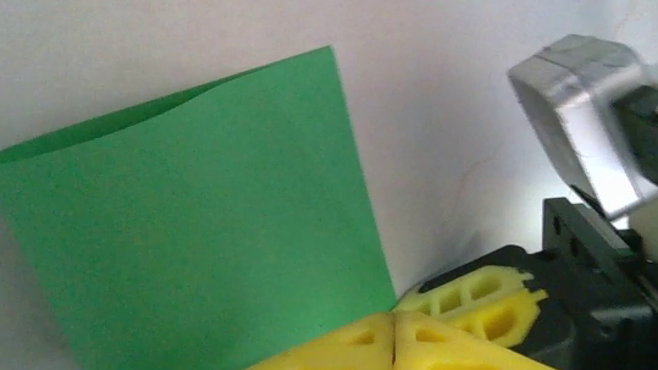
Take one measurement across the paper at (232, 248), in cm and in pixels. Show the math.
True size ≈ 8.6 cm
Edges: (53, 308), (368, 203)
Size in the image = √((368 - 53)² + (308 - 203)²) = 332 px
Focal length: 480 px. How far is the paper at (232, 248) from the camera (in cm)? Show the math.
Distance = focal length × true size / size in the image = 480 × 8.6 / 332 = 12.4 cm
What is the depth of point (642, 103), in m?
0.105
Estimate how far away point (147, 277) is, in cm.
10.7
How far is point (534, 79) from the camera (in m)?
0.128
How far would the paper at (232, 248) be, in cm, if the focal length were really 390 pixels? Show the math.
Distance = focal length × true size / size in the image = 390 × 8.6 / 332 = 10.1 cm
